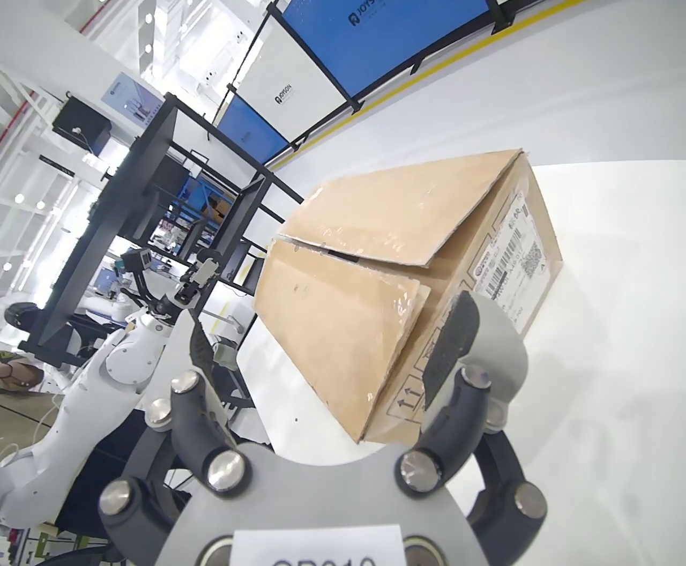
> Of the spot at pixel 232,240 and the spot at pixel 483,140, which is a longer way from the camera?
the spot at pixel 483,140
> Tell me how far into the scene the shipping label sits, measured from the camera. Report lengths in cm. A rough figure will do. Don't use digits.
twenty-one centimetres
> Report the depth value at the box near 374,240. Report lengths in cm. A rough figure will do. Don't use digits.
twenty-four centimetres
